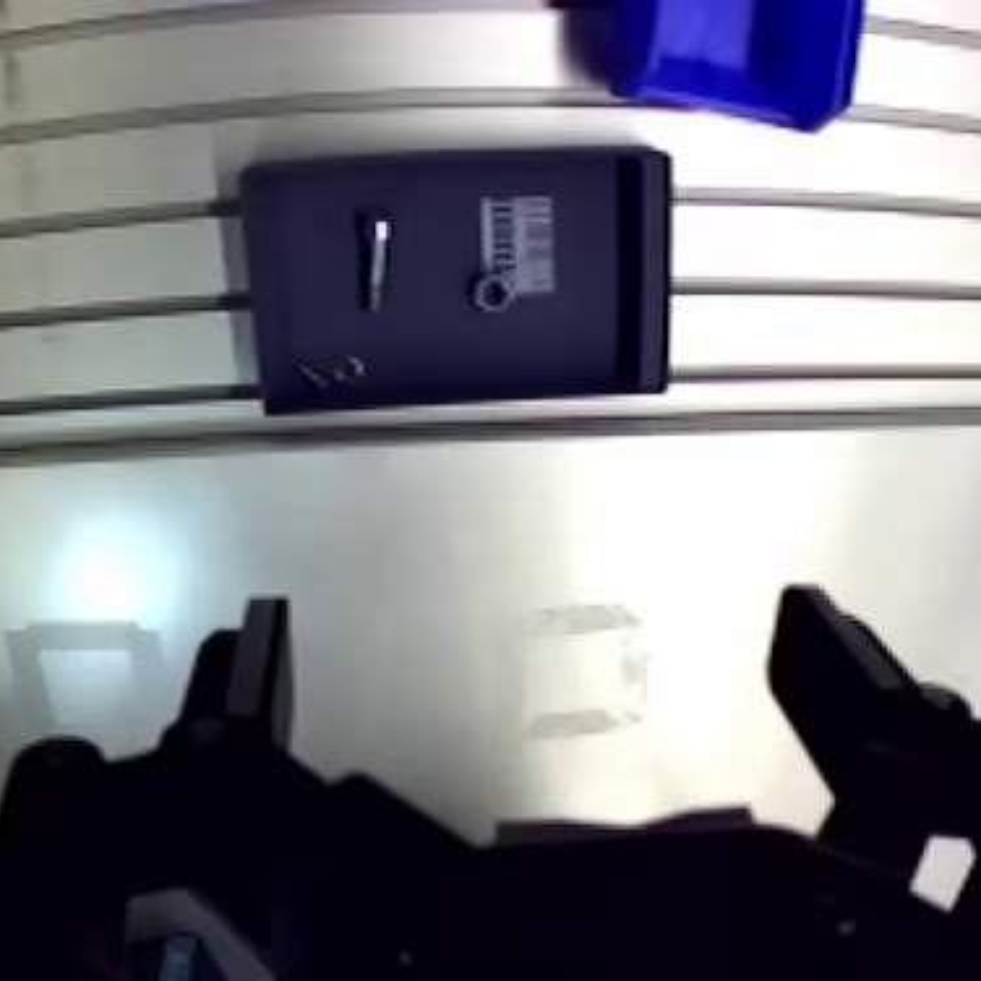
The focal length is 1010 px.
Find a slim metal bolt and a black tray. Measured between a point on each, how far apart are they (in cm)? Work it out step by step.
Slim metal bolt: pixel (377, 249), depth: about 48.8 cm
Black tray: pixel (593, 327), depth: about 51.0 cm
Gap across the image: about 11.9 cm
Depth gap = 51.0 - 48.8 = 2.2 cm
Straight-line distance = sqrt(gap across the image^2 + depth gap^2) = sqrt(11.9^2 + 2.2^2) = 12.1 cm
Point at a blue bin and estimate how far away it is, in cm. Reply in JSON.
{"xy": [721, 50], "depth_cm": 45.1}
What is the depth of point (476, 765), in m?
0.628
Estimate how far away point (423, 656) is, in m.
0.592
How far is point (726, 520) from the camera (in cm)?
55.4
